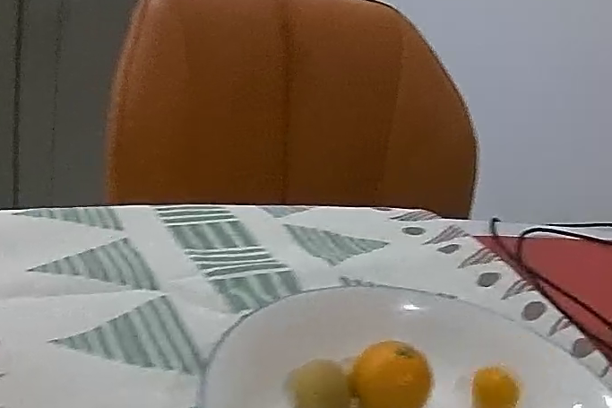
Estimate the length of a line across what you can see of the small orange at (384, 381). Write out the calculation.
Real span ≈ 3.8 cm
Edge pixels: (349, 381), (432, 381)
Span in the image = 432 - 349 = 83 px
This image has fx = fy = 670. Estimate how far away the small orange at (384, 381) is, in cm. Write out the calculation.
Depth = focal length × real span / span in the image = 670 × 3.8 / 83 = 30.7 cm
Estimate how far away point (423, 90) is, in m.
0.767
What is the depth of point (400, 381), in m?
0.290
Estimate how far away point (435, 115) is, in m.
0.767
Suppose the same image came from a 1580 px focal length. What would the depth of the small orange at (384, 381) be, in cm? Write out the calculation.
Depth = focal length × real span / span in the image = 1580 × 3.8 / 83 = 72.3 cm
